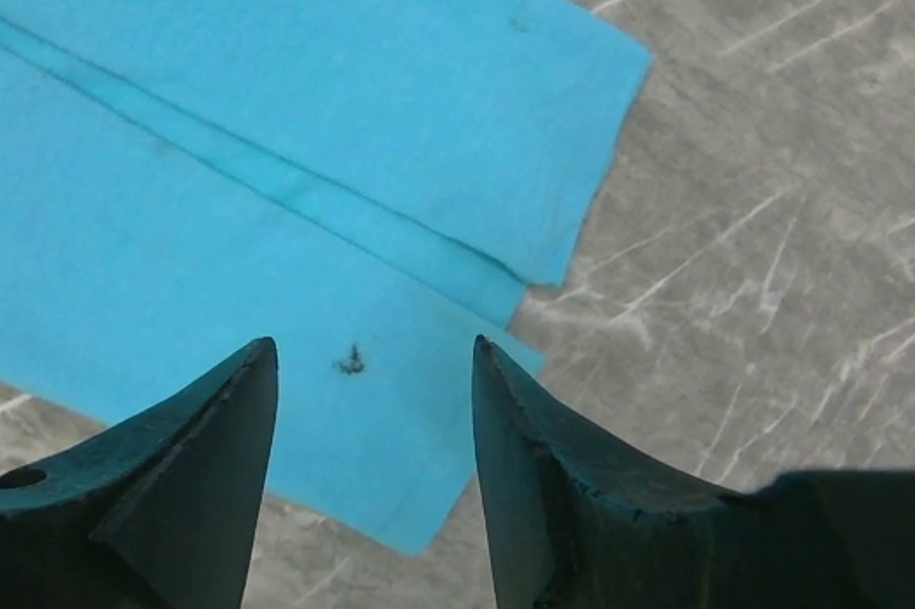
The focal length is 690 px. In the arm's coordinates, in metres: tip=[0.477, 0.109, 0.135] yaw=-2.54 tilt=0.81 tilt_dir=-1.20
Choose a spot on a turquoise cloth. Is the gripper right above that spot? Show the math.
Turquoise cloth: pixel (163, 110)
Where the gripper would land: (313, 292)
Offset right in the picture: about -0.053 m
Offset up in the picture: about 0.066 m
Picture right, in the arm's axes = (cos(yaw), sin(yaw)) = (cos(-2.54), sin(-2.54)) = (-0.824, -0.566)
Picture up, in the arm's axes = (-sin(yaw), cos(yaw)) = (0.566, -0.824)
Move = offset right * picture right + offset up * picture up = -0.053 * (-0.824, -0.566) + 0.066 * (0.566, -0.824) = (0.081, -0.024) m
New position = tip + move = (0.477, 0.109) + (0.081, -0.024) = (0.558, 0.085) m
Length of the move = sqrt(0.081^2 + (-0.024)^2) = 0.084 m
Lined up (within 0.02 m)? 0.084 >= 0.02, so no
